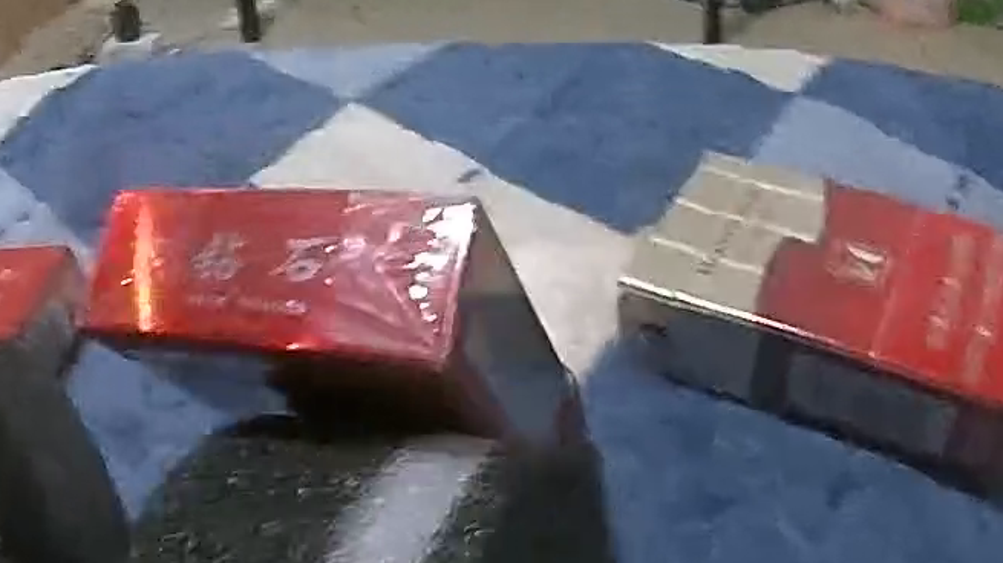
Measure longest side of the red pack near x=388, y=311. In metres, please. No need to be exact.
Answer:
0.06 m
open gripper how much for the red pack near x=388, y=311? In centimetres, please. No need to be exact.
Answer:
3 cm
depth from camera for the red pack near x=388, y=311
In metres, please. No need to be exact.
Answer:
0.11 m
